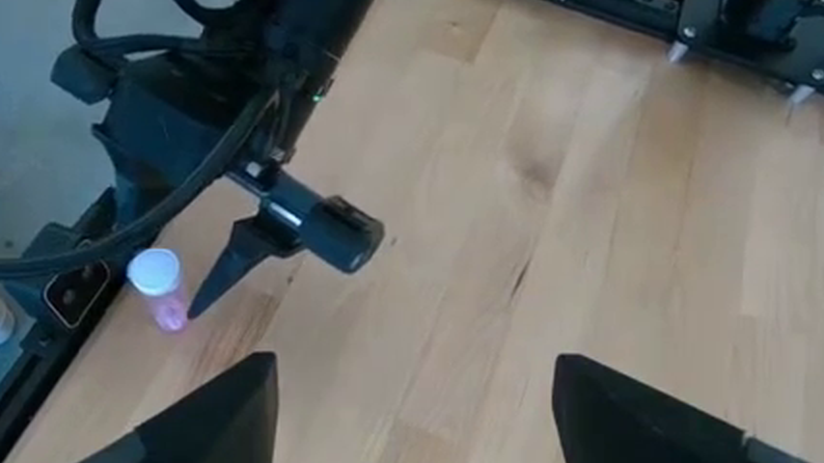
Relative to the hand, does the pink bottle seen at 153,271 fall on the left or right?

Left.

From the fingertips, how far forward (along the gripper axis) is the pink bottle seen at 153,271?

22.5 cm.

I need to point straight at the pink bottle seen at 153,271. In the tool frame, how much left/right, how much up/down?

Left 12.1 cm; down 5.8 cm.

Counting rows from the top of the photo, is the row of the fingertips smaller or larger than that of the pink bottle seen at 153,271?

Larger.

